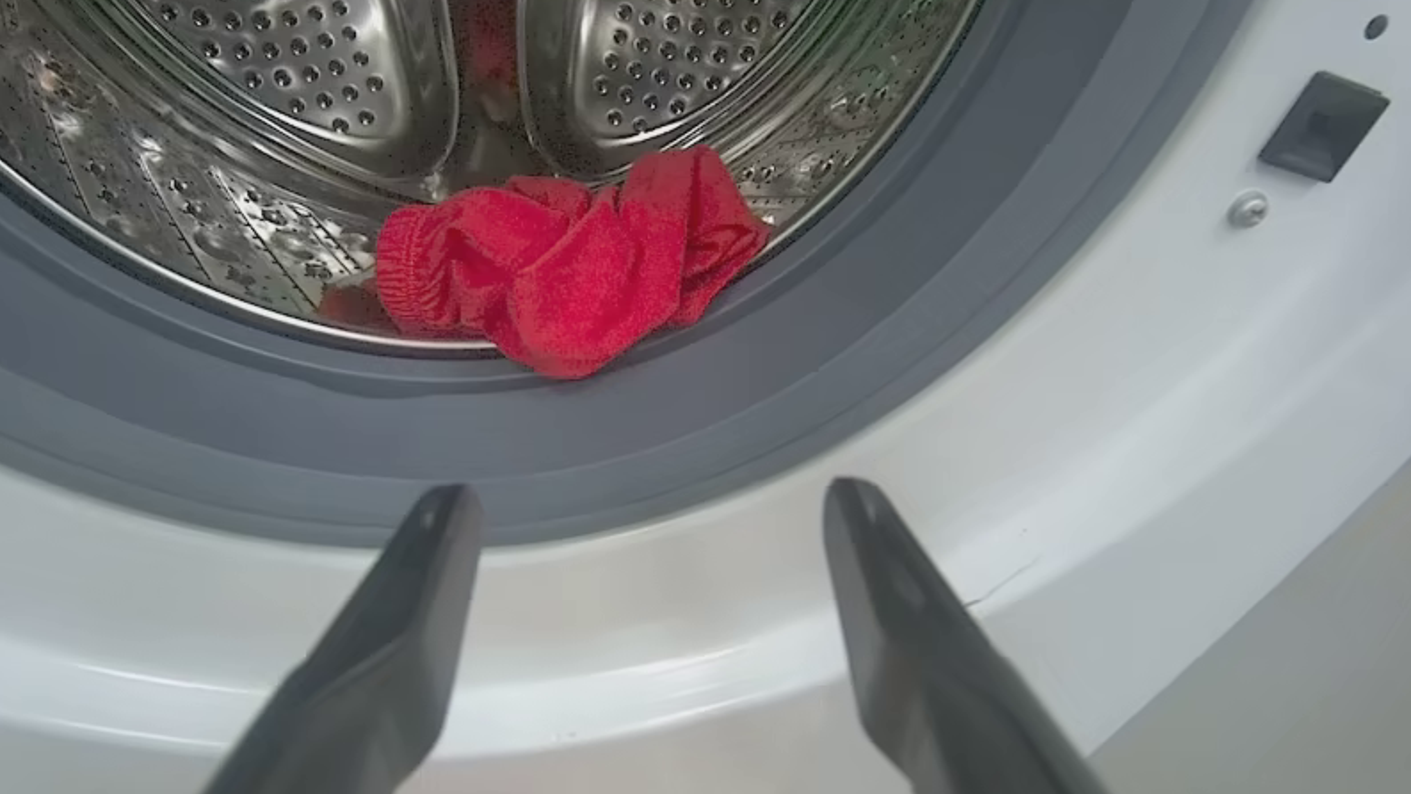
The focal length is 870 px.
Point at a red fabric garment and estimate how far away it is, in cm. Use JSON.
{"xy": [556, 267], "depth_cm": 24.0}
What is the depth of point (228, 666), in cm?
25.4
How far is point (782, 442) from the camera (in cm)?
22.5
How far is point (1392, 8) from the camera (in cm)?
17.0
